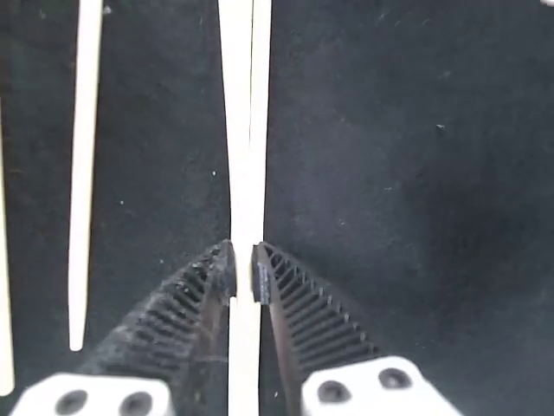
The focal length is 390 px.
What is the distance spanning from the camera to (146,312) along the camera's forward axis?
0.314 ft

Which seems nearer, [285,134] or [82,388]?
[82,388]

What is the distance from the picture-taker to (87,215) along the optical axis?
0.464 ft

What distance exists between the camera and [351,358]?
8.7 centimetres

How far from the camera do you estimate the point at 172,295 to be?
10.1 centimetres

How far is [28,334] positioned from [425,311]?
15.5 centimetres

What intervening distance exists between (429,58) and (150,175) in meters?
0.111

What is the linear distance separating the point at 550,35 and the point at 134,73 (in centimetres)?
15.5

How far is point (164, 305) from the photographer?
0.098 m

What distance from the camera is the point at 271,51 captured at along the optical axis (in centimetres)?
13.9

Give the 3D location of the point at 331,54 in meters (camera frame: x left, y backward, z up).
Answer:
(-0.021, -0.141, 0.053)

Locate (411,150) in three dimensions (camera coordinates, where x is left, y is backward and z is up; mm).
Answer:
(-53, -151, 20)

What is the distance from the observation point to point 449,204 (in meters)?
0.156

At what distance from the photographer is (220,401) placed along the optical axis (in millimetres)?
150

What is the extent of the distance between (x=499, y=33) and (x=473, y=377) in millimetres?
140

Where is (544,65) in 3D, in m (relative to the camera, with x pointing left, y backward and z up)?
(-0.104, -0.150, 0.052)

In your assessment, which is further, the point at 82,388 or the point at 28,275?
the point at 28,275

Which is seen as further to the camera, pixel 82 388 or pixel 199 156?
pixel 199 156

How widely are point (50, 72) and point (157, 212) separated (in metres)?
0.059

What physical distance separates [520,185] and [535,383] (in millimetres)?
91

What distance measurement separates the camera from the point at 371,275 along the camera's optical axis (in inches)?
6.21
